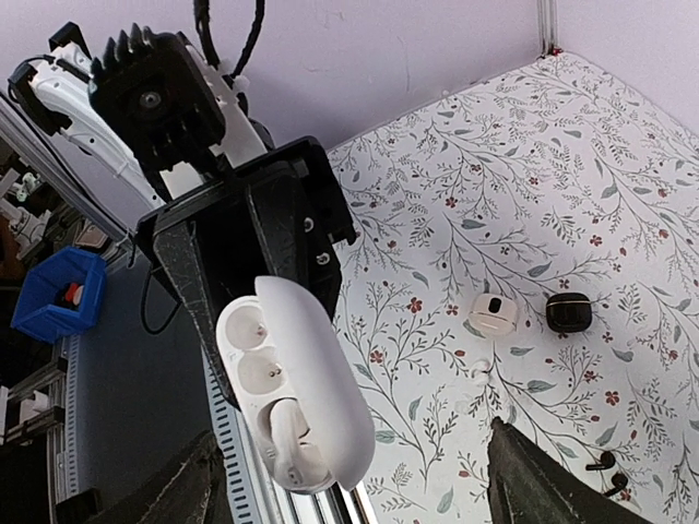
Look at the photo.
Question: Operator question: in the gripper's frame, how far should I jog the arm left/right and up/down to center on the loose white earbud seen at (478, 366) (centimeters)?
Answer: right by 13.7 cm; down by 17.5 cm

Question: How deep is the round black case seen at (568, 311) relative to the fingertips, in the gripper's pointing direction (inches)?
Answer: approximately 9.1 in

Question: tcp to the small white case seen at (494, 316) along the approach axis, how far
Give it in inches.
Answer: approximately 10.0 in

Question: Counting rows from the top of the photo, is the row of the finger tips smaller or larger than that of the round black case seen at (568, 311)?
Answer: larger

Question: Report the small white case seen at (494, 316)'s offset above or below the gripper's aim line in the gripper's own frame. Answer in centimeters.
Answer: down by 12.8 cm

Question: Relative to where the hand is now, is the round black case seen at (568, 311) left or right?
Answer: right

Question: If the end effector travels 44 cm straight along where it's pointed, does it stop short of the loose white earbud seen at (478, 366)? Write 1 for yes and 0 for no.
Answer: 0

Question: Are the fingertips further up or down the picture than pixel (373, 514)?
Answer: up

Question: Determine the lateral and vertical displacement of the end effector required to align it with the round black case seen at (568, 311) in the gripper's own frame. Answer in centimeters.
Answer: right by 23.3 cm; down by 11.3 cm

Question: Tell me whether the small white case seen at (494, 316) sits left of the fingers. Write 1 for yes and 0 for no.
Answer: 0

